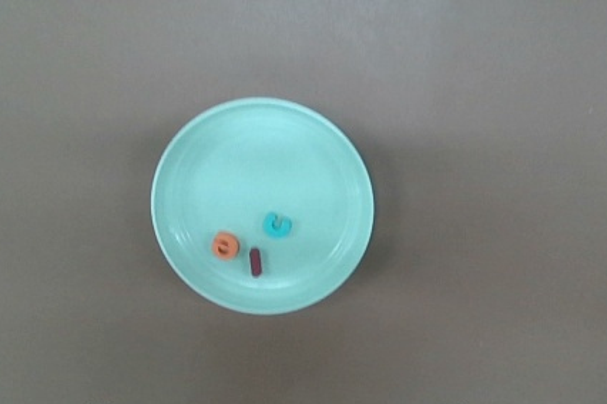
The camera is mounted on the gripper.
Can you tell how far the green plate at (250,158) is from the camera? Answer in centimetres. 49.7cm
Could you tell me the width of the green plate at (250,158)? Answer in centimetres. 19.7cm
